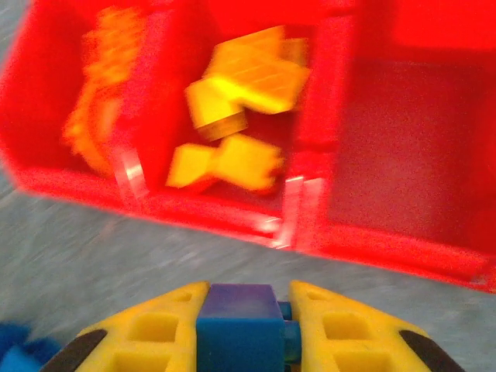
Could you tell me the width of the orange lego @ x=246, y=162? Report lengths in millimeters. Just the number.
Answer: 46
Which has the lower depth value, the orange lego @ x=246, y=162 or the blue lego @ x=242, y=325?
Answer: blue lego
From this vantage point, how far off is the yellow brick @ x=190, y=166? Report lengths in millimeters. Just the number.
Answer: 226
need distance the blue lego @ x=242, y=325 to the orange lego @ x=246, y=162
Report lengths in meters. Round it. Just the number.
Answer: 0.16
